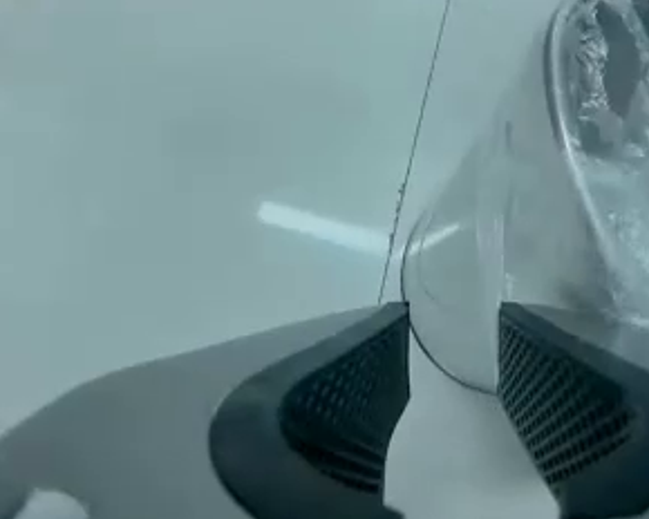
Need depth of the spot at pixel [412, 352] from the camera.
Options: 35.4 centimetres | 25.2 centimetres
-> 35.4 centimetres
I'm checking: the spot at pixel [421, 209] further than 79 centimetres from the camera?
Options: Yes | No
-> No
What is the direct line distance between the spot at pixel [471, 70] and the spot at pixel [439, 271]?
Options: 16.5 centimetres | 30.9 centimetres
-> 30.9 centimetres
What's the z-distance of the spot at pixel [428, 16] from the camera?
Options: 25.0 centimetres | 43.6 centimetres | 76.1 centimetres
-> 43.6 centimetres
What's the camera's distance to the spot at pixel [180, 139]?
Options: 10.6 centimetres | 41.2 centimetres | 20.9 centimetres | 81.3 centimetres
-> 41.2 centimetres
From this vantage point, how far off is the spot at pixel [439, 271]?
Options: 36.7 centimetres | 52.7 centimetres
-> 36.7 centimetres
